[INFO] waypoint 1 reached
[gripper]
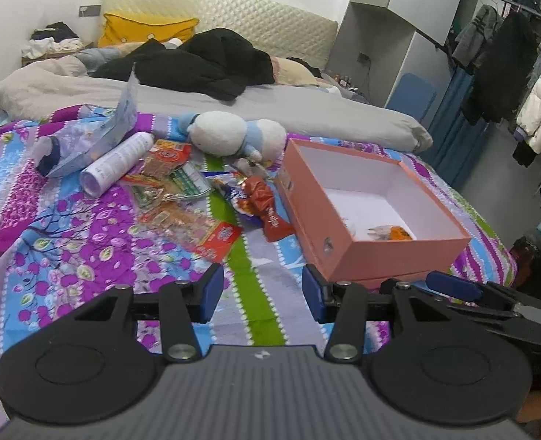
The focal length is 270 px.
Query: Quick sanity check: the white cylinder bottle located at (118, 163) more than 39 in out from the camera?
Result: no
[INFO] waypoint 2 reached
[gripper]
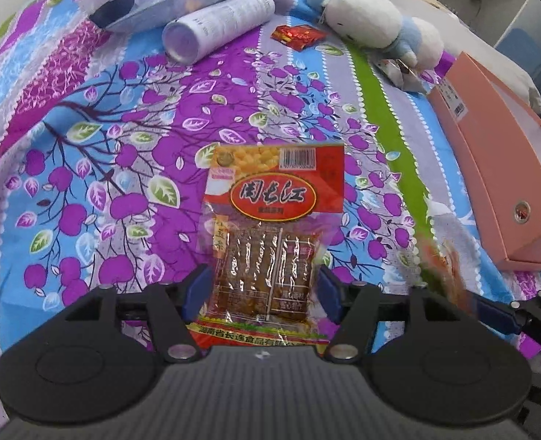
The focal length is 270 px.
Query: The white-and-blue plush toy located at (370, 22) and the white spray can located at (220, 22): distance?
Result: approx. 9.4 in
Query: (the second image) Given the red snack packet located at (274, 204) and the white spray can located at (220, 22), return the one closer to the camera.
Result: the red snack packet
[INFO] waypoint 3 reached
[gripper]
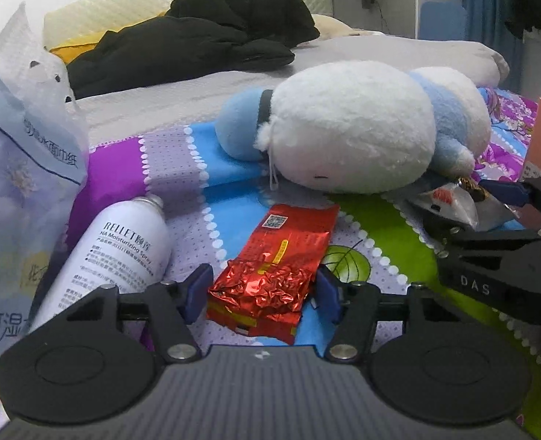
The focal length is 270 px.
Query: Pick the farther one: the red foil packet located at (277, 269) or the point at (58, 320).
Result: the red foil packet located at (277, 269)
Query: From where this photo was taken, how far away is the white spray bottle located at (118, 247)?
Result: approx. 5.0 in
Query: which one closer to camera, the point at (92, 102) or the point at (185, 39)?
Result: the point at (92, 102)
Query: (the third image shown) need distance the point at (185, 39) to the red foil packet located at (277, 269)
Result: approx. 16.4 in
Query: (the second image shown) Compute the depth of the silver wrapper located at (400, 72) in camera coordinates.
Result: approx. 14.0 in
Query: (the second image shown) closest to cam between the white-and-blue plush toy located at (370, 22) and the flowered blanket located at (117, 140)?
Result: the flowered blanket
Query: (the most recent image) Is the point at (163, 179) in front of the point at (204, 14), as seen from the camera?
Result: yes
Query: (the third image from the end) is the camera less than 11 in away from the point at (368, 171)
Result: no
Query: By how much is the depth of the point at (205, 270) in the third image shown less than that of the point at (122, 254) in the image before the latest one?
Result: 1.0 in
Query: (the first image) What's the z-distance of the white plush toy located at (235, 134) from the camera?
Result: approx. 23.2 in
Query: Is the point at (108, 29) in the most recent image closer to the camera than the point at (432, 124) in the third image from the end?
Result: yes
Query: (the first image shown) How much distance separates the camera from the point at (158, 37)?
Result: approx. 53.4 in
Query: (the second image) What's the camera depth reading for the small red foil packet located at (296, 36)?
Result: approx. 12.9 in
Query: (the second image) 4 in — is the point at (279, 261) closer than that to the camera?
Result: no
